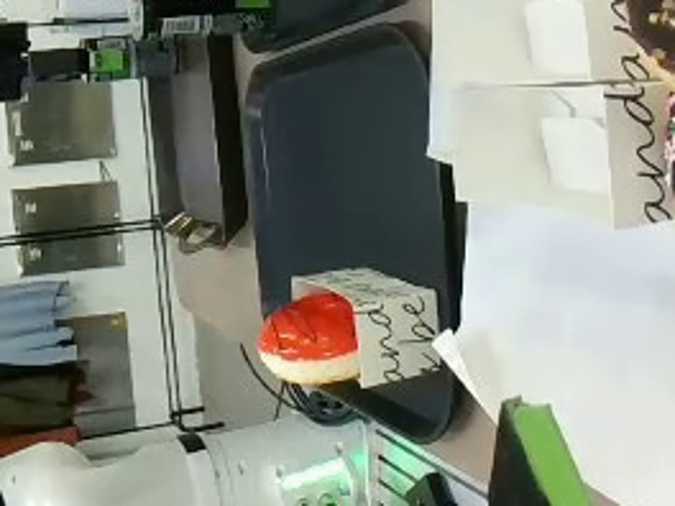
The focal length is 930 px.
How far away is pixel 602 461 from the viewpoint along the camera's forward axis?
394 millimetres

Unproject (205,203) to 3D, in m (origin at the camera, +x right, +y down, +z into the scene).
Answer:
(-0.145, -0.054, 1.013)

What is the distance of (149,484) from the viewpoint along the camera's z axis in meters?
1.037

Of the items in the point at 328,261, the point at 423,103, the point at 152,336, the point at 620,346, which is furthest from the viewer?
the point at 152,336

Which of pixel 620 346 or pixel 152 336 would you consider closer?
pixel 620 346

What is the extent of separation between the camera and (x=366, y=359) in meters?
0.546

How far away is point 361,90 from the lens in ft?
2.047

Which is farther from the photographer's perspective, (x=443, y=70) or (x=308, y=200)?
(x=308, y=200)

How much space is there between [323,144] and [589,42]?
39.7 cm

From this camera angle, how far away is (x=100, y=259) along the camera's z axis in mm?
4370

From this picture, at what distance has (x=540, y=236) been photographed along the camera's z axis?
1.367ft

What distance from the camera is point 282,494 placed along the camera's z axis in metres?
1.052

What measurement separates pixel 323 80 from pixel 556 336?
333 mm

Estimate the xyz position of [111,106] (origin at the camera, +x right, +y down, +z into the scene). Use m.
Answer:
(-1.103, -0.716, 4.395)

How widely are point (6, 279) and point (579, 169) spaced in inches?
166.19

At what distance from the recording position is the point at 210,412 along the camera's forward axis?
15.027 ft

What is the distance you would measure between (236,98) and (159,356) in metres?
3.787

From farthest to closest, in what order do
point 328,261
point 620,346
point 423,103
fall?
point 328,261 → point 423,103 → point 620,346

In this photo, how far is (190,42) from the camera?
0.981 metres

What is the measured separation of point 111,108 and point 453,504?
3.831 meters

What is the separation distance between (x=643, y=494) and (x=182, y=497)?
0.771m

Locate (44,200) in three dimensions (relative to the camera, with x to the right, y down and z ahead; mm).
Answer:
(-1412, -243, 4320)
